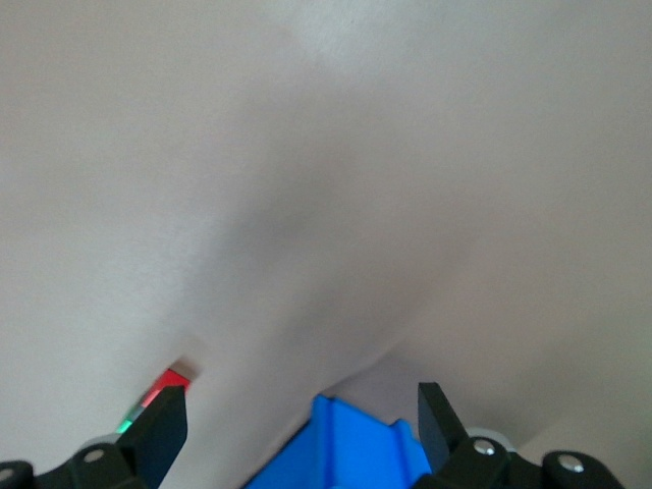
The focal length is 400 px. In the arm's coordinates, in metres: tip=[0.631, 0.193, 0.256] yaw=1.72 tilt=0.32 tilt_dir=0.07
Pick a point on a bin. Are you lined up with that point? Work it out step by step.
Bin: pixel (346, 448)
Where the gripper would land: (321, 196)
Error right in the picture: about 0.026 m
Error up in the picture: about -0.271 m
Picture right, in the arm's axes = (cos(yaw), sin(yaw)) = (cos(1.72), sin(1.72)) = (-0.149, 0.989)
Picture up, in the arm's axes = (-sin(yaw), cos(yaw)) = (-0.989, -0.149)
Move = error right * picture right + error up * picture up = 0.026 * (-0.149, 0.989) + (-0.271) * (-0.989, -0.149) = (0.264, 0.066) m
Target = tip + move = (0.631, 0.193) + (0.264, 0.066) = (0.895, 0.259) m
Length of the move = sqrt(0.264^2 + 0.066^2) = 0.272 m
Lined up (within 0.02 m)? 0.272 >= 0.02, so no
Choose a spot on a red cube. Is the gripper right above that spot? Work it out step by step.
Red cube: pixel (170, 376)
Where the gripper would land: (321, 196)
Error right in the picture: about -0.191 m
Error up in the picture: about -0.226 m
Picture right, in the arm's axes = (cos(yaw), sin(yaw)) = (cos(1.72), sin(1.72)) = (-0.149, 0.989)
Picture up, in the arm's axes = (-sin(yaw), cos(yaw)) = (-0.989, -0.149)
Move = error right * picture right + error up * picture up = -0.191 * (-0.149, 0.989) + (-0.226) * (-0.989, -0.149) = (0.252, -0.155) m
Target = tip + move = (0.631, 0.193) + (0.252, -0.155) = (0.883, 0.038) m
Length of the move = sqrt(0.252^2 + (-0.155)^2) = 0.296 m
Lined up (within 0.02 m)? 0.296 >= 0.02, so no
